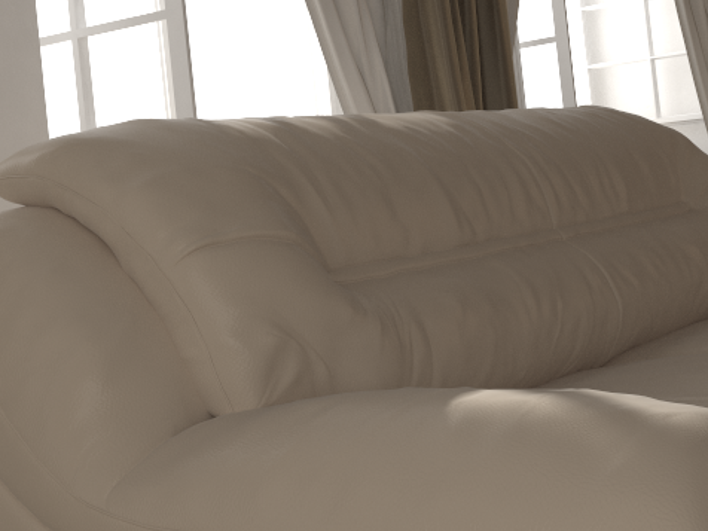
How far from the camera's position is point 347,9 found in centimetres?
314

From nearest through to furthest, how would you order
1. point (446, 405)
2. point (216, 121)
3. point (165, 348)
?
point (446, 405)
point (165, 348)
point (216, 121)

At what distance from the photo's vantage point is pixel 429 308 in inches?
68.5

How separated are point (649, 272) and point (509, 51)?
1368mm

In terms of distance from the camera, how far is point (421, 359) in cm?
168

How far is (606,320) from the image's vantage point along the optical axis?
2147 mm

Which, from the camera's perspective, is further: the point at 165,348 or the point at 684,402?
the point at 684,402

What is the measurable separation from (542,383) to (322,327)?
0.58 m

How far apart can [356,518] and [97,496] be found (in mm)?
337

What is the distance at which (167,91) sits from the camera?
383 centimetres

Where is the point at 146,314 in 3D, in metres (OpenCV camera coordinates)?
(-0.24, 0.06, 1.54)

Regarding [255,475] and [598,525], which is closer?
[598,525]

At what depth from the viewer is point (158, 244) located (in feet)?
5.03

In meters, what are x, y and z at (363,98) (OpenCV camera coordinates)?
(0.02, -0.40, 3.17)

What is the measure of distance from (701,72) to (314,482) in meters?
4.18

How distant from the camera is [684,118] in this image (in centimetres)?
588

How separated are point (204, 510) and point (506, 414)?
32 centimetres

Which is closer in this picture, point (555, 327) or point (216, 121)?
point (216, 121)

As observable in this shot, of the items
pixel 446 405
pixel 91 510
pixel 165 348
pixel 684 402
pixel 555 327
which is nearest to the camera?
pixel 446 405

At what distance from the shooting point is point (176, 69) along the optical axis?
288 cm

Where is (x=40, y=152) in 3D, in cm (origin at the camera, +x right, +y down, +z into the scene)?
(-40, -14, 165)

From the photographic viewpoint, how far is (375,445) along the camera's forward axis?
4.14 feet

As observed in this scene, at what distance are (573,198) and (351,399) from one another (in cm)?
105
